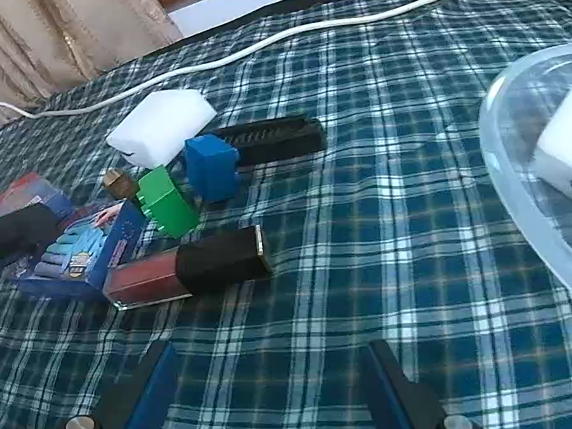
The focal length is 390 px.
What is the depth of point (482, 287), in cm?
14.9
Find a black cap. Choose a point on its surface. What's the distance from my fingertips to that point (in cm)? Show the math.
Where the fingertips would meet: pixel (271, 356), depth ≈ 12.9 cm
Black cap: pixel (227, 259), depth ≈ 18.2 cm
Ahead = object depth − fingertip depth = 18.2 − 12.9 = 5.3 cm
Right of the fingertips ≈ -2.0 cm
Down from the fingertips ≈ -3.1 cm
Total distance = √(ahead² + right² + down²) = √(5.3² + (-2.0)² + (-3.1)²) = 6.5 cm
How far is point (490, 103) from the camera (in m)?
0.168
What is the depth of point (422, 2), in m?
0.321
